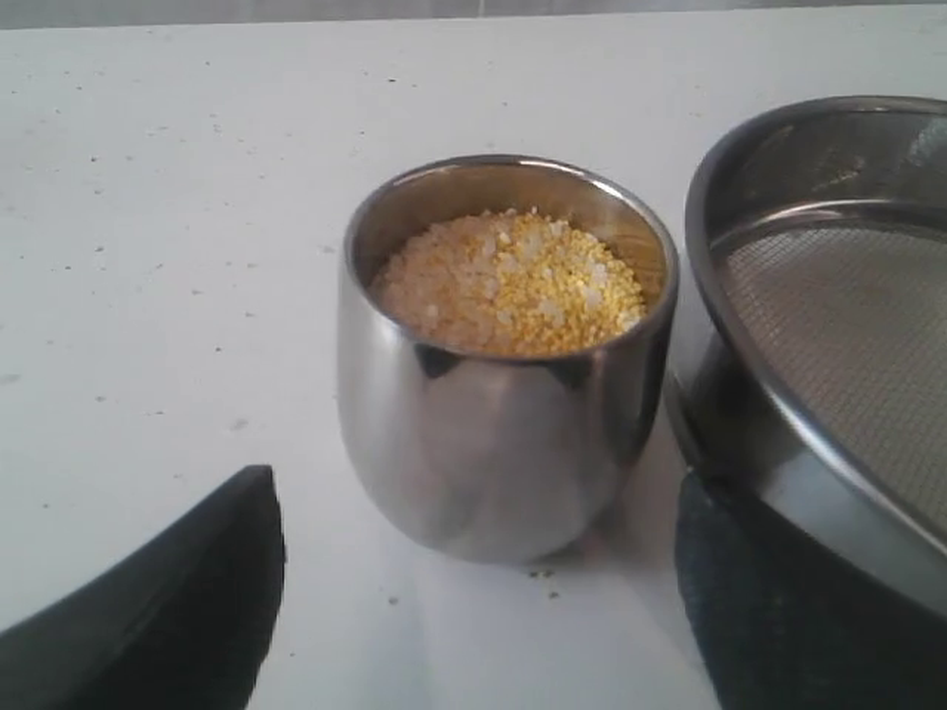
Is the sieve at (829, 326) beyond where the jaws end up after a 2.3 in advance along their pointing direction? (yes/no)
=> yes
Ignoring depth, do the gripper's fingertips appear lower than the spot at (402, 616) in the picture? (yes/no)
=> No.
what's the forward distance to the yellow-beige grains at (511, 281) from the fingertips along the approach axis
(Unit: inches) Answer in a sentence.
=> The approach depth from the fingertips to the yellow-beige grains at (511, 281) is about 2.6 in.
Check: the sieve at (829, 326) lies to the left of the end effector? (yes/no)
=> no
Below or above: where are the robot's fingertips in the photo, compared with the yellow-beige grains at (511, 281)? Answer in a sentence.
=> In the photo, the robot's fingertips are below the yellow-beige grains at (511, 281).
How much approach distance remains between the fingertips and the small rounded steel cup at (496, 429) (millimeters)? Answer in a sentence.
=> The forward offset of the small rounded steel cup at (496, 429) from the gripper's fingertips along the approach axis is 27 mm.
